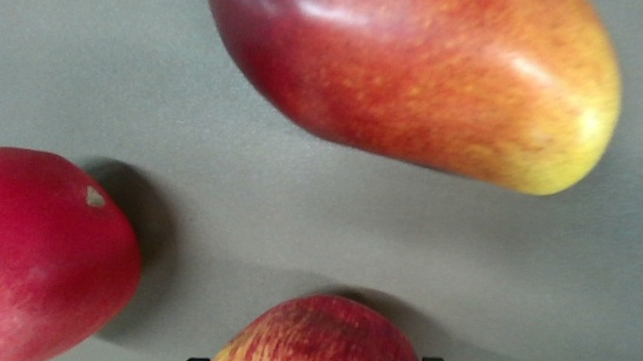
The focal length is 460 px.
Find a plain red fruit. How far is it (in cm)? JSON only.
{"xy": [32, 261], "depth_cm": 13.4}
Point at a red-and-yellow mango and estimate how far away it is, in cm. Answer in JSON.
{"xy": [415, 54], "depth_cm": 10.6}
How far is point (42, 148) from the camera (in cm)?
19.2
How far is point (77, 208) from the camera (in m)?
0.146
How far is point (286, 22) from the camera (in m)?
0.109
